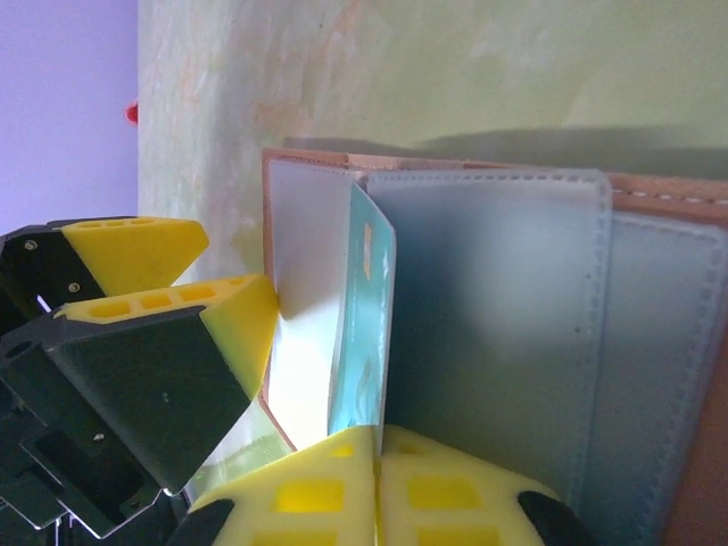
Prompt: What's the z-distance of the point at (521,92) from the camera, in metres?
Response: 0.079 m.

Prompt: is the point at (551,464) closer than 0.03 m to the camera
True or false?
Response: False.

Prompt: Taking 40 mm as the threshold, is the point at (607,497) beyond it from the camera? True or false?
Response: True.

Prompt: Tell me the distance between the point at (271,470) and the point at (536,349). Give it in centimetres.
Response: 4.9 cm.

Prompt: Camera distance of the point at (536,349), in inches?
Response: 3.0 in.

